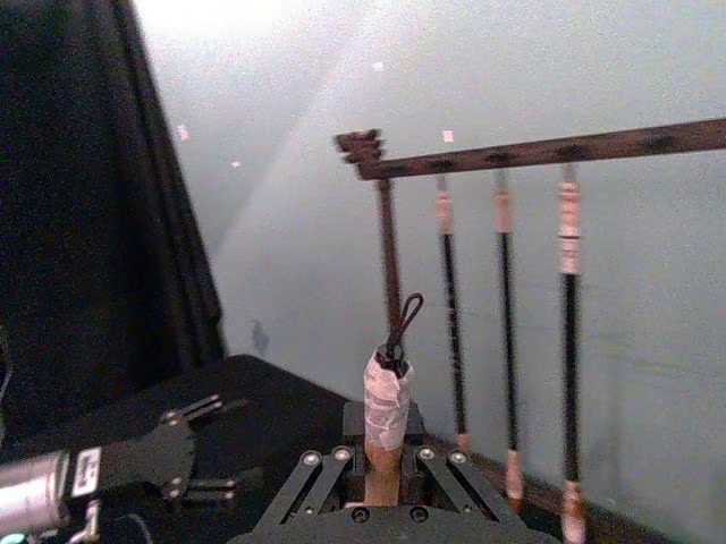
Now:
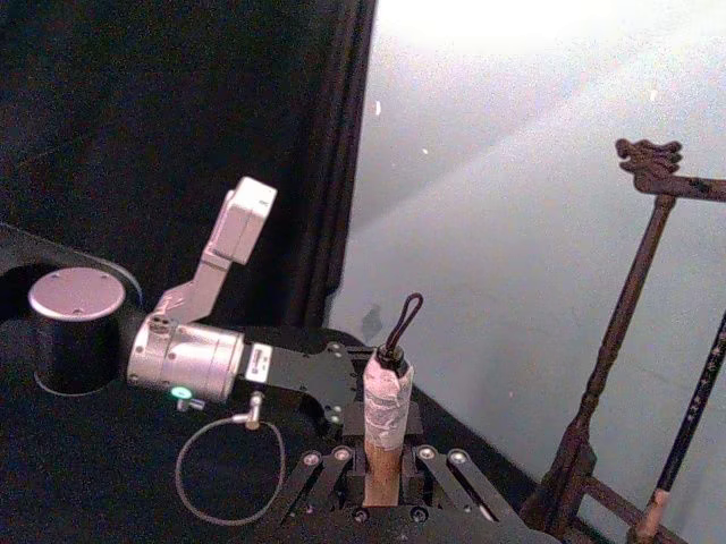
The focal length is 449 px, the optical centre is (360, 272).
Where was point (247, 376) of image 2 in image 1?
[75, 493]
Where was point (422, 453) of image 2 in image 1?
on the gripper
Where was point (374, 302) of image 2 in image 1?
[254, 318]
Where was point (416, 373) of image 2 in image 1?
[311, 371]
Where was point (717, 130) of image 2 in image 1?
[434, 85]
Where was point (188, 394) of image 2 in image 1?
[20, 537]
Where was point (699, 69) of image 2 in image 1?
[402, 32]
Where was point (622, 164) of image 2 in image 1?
[347, 158]
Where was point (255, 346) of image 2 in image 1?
[81, 455]
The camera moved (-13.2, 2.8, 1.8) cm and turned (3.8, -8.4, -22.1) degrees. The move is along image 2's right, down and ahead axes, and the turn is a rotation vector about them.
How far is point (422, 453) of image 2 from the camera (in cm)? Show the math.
Same point in image 1: it moves with the camera, so can't triangulate
Depth ≈ 13.8 cm
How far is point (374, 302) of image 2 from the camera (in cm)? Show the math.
Same point in image 1: (254, 318)
Lens distortion: small
Corrected for the turn = (254, 318) rotated by (-3.8, 8.4, 22.1) degrees = (305, 316)
Parallax in x = 305 - 374 = -69 px
Pixels from centre = 305 - 360 = -55 px
Depth = (focal length × move right - pixels from centre × move ahead) / parallax = (449 × (-13.2) - (-55) × 1.8) / (-69) = (-5926.8 - (-99)) / (-69) = -5827.8 / (-69) = 84.5 cm
